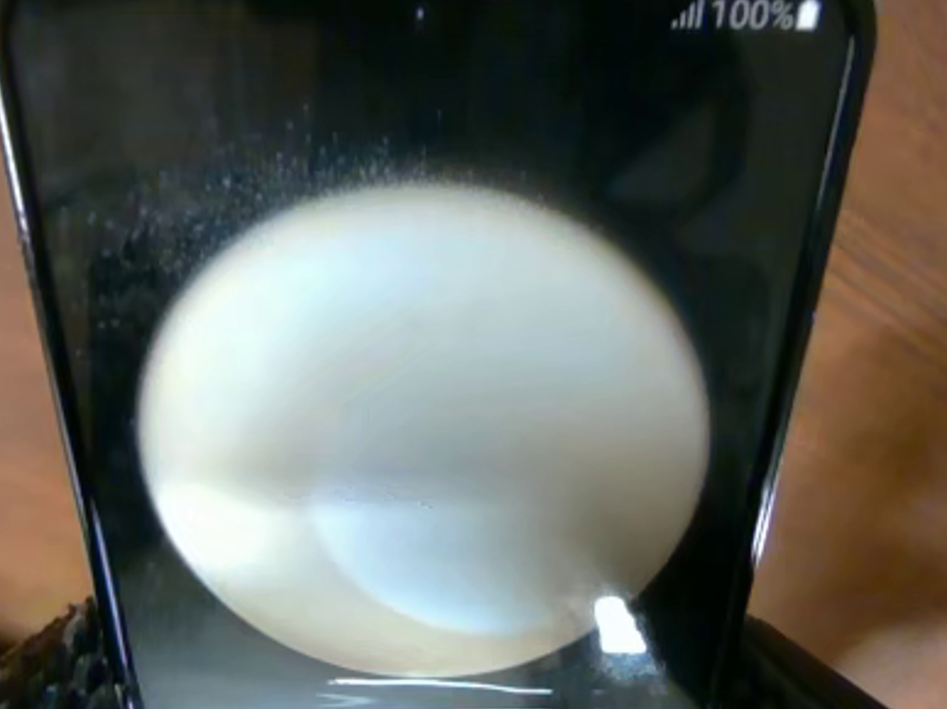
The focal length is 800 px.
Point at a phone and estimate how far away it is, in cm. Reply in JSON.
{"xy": [429, 172], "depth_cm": 6.7}
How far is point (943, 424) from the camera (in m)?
0.42
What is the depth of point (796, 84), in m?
0.06
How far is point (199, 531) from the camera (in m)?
0.08
